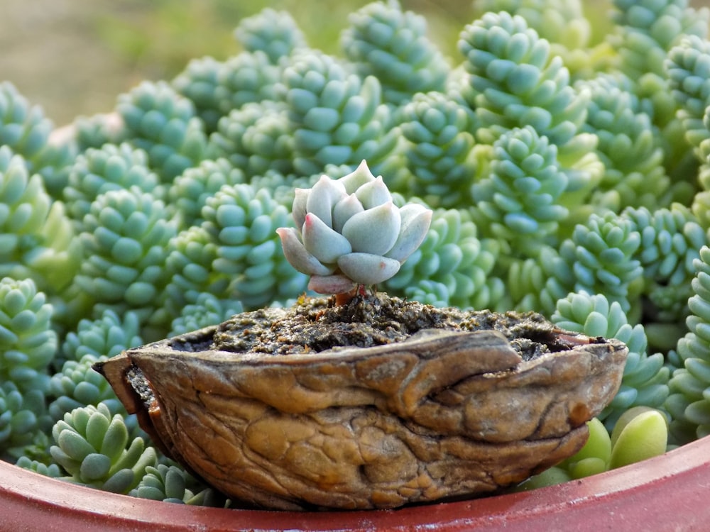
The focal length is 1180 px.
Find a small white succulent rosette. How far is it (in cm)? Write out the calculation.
Position in the image: (351, 231)
Edges: (282, 244), (431, 217)
Size in pixels = √((431 − 282)² + (244 − 217)²) = 151 px
Real size ≈ 1.2 cm
Depth = focal length × real size ÷ size in pixels = 1180 × 1.2 ÷ 151 = 9.4 cm
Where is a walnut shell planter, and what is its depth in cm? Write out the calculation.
Position in the image: (368, 403)
Edges: (127, 406), (617, 389)
Size in pixels = √((617 − 127)² + (406 − 389)²) = 490 px
Real size ≈ 3.7 cm
Depth = focal length × real size ÷ size in pixels = 1180 × 3.7 ÷ 490 = 8.9 cm
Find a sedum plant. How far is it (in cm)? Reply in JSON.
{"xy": [99, 450], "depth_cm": 10.6}
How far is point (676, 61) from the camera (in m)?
0.127
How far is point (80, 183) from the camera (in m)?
0.139
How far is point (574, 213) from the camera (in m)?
0.129
